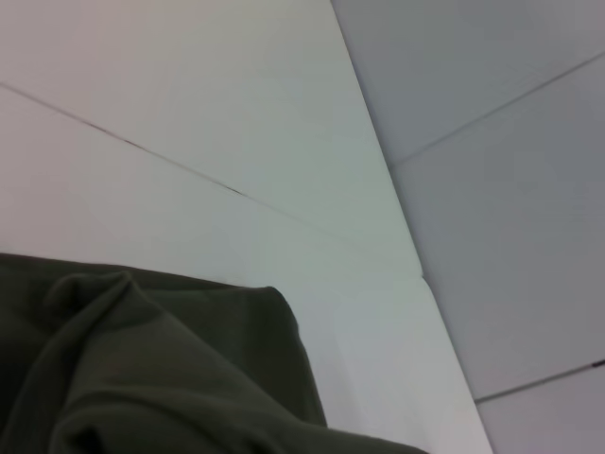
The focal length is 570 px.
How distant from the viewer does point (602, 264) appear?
75.5cm

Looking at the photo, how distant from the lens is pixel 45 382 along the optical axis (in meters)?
0.249

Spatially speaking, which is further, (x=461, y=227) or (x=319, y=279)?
(x=461, y=227)

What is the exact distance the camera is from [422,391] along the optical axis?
64.7 centimetres

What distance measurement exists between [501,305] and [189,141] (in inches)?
21.34

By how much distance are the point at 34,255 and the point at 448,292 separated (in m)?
0.673

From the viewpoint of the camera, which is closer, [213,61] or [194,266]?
[194,266]

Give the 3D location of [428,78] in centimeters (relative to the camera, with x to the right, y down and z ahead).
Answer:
(21.5, -24.7, 94.0)

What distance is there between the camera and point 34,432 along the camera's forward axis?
234 mm

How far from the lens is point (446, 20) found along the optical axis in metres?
0.939

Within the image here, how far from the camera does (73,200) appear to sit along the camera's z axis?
324 mm

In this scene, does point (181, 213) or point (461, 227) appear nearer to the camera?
point (181, 213)

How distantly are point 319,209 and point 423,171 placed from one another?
34.9 centimetres

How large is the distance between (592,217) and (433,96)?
0.306 m

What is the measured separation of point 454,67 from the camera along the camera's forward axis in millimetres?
919

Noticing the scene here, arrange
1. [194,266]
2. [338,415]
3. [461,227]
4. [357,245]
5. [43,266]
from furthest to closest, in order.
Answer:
[461,227], [357,245], [338,415], [194,266], [43,266]

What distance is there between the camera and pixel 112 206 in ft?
1.141

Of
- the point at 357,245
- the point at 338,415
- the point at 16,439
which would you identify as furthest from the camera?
the point at 357,245

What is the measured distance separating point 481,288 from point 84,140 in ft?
2.078

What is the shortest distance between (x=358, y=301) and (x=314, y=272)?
0.086 m

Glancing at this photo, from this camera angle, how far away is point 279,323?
435 millimetres

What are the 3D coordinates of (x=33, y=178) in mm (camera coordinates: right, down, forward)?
(-139, -28, 307)

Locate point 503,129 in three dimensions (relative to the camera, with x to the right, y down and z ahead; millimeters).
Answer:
(307, -151, 859)
